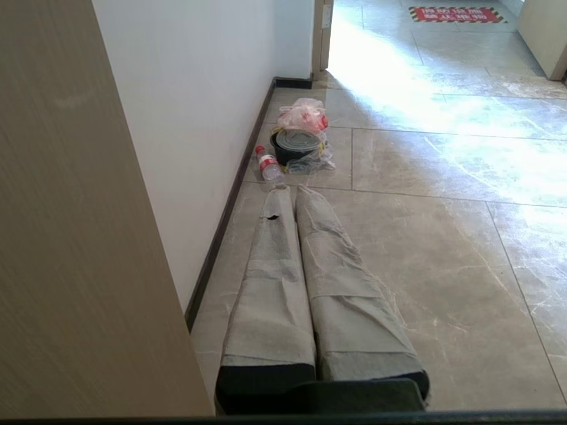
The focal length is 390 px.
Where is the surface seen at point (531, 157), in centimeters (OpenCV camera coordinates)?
(86.3, -19.0, 139.7)

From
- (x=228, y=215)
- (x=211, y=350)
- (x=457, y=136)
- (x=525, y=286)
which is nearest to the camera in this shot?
(x=211, y=350)

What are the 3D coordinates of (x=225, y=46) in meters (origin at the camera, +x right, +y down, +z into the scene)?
(-0.149, -0.423, 0.975)

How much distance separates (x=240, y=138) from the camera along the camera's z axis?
1249mm

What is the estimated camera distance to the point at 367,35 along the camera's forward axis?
8.039 ft

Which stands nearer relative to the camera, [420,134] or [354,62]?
[420,134]

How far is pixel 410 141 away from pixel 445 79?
0.664m

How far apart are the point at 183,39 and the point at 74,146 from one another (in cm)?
60.8

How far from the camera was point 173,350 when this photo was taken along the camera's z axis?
12.97 inches

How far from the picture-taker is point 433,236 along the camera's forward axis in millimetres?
1090

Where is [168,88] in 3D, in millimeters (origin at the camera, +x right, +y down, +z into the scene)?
(-198, -212, 651)

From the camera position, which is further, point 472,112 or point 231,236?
point 472,112

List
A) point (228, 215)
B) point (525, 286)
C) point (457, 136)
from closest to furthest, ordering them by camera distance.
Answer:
point (525, 286), point (228, 215), point (457, 136)

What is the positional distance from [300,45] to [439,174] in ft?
2.843

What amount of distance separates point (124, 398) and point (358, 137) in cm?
137.7

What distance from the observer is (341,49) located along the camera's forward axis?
2.259 meters

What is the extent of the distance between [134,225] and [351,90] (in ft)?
5.719

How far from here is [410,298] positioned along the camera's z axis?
3.054 ft

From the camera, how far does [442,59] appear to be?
2.122 m

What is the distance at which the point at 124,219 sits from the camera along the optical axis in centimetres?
22.1

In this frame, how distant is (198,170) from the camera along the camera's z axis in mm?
851

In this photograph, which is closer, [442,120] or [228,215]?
[228,215]

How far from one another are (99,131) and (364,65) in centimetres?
207.7
